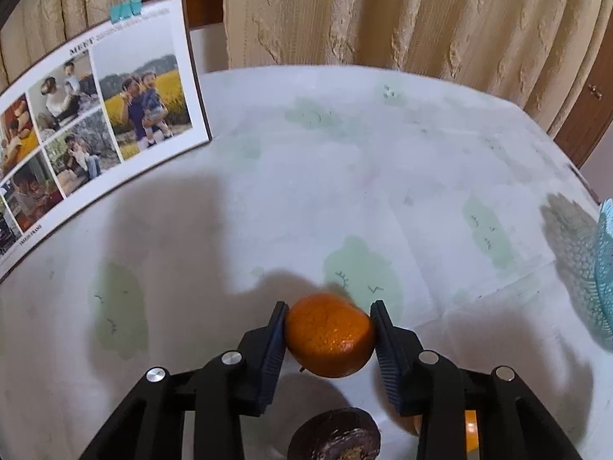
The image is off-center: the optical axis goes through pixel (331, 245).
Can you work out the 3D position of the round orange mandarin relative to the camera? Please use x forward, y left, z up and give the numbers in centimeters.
(9.6, 0.0, -3.6)
